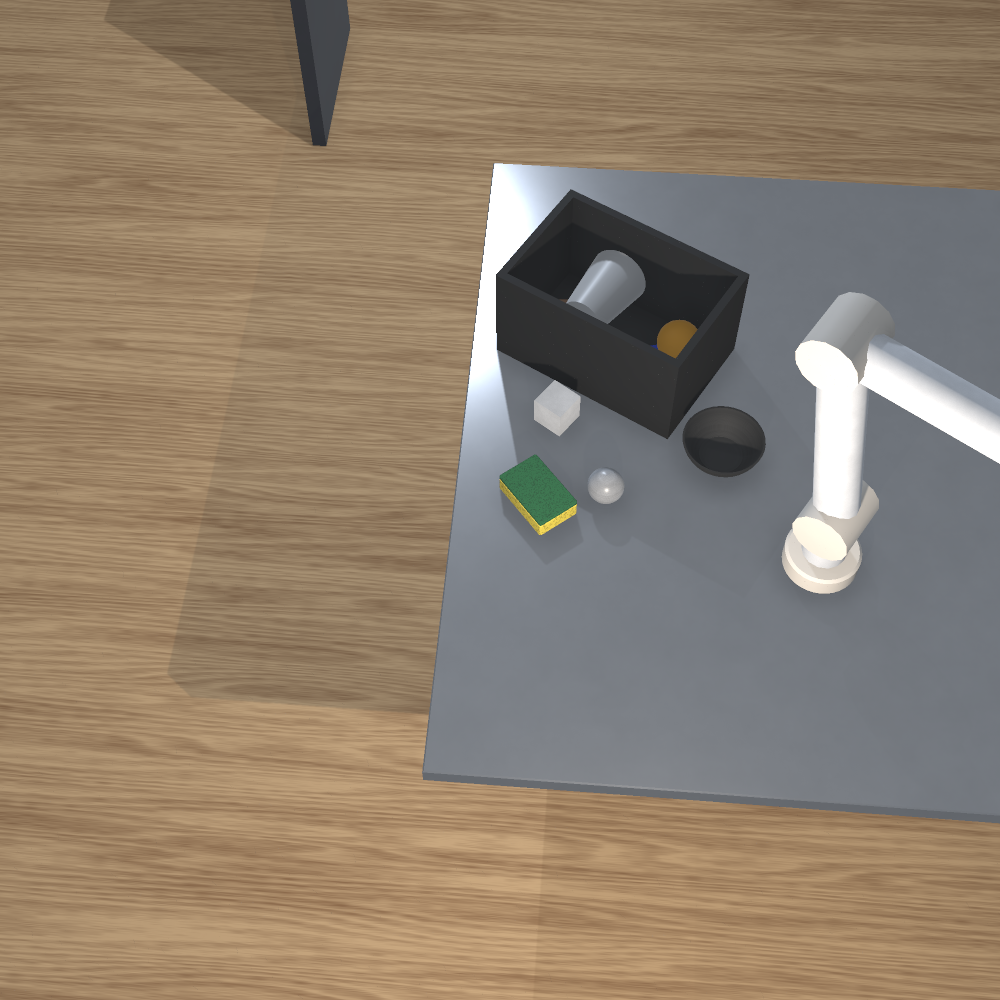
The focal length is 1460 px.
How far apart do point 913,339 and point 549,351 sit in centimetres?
56.4

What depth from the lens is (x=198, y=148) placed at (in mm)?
3574

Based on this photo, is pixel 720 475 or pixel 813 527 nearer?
pixel 813 527

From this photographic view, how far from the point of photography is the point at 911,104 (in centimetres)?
363.8

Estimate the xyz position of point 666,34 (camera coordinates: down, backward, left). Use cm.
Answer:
(-120.8, -378.3, -43.2)

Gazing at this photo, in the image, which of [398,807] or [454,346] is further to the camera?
[454,346]

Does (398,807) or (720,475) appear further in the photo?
(398,807)

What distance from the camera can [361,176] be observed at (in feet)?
11.548

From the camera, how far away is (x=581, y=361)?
210.3cm

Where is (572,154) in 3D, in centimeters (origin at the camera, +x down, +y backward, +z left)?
(-84.3, -355.4, -17.7)

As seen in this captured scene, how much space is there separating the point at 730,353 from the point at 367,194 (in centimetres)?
153.4

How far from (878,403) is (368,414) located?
1300mm

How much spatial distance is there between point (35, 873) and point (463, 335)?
1434 mm

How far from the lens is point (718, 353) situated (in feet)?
7.008

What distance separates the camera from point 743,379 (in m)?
2.179

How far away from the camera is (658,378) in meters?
2.023

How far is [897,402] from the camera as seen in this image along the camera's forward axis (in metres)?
1.630
